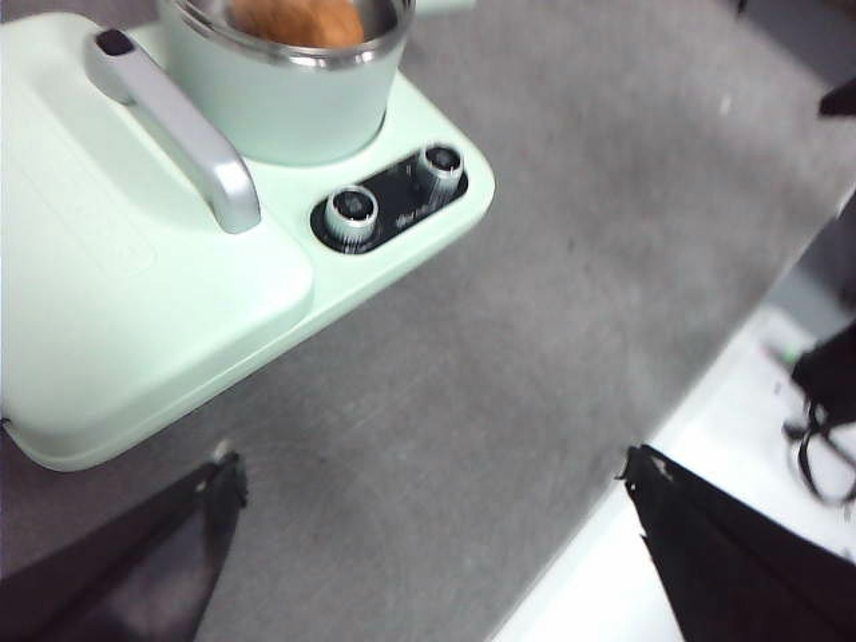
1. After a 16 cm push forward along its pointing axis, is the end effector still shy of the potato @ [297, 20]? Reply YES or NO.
YES
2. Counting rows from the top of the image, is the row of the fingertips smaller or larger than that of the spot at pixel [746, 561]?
smaller
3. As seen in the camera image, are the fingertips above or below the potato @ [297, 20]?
below
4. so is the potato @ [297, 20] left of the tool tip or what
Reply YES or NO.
YES
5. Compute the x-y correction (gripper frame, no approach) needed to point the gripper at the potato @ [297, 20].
left by 8.9 cm / up by 11.4 cm
